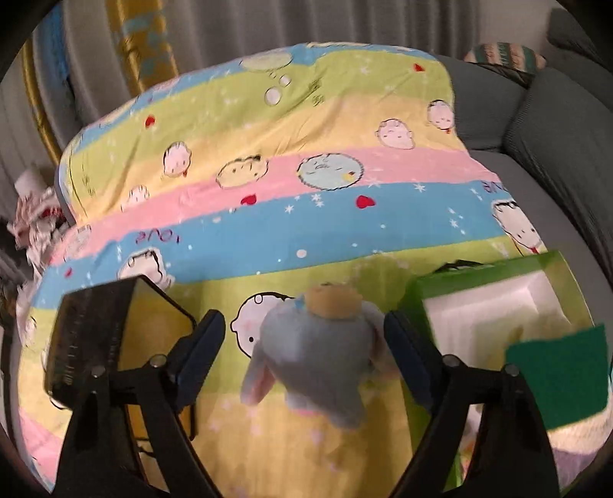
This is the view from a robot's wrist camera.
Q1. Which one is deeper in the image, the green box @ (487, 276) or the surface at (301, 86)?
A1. surface at (301, 86)

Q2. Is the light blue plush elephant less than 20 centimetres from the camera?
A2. Yep

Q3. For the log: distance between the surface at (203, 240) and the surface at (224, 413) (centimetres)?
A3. 21.1

